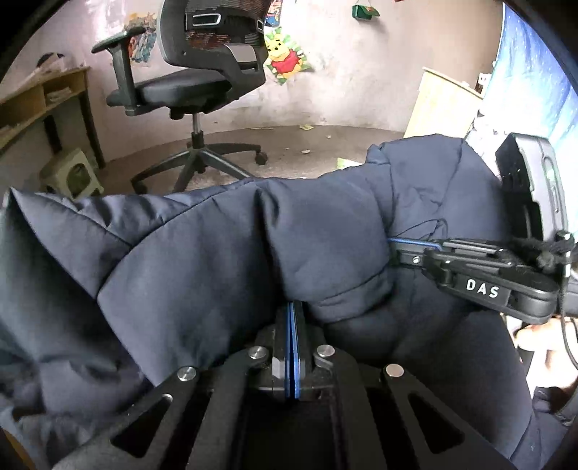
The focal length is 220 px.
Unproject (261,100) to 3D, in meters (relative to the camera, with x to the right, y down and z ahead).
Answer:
(-0.171, -1.090, 1.365)

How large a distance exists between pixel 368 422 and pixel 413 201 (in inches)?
6.56

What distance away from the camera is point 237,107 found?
134.3 cm

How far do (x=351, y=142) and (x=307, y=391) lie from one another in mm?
1741

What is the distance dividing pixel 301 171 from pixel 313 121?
86.4cm

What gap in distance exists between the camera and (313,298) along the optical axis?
12.0 centimetres

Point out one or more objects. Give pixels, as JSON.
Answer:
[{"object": "navy padded jacket", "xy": [217, 253]}]

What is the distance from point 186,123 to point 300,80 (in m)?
0.890

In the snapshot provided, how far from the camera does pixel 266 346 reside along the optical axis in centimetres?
8.6

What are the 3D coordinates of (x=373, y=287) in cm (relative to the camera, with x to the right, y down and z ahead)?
(5.2, 2.2, 12.4)

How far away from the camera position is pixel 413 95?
161.4 cm

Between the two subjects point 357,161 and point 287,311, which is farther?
point 357,161

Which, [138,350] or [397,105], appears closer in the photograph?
[138,350]

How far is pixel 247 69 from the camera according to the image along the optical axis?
1.638 feet

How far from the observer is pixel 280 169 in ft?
3.587

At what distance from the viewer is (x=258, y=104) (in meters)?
1.383

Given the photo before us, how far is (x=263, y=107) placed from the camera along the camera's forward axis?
140.9cm

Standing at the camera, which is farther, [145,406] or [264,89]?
[264,89]
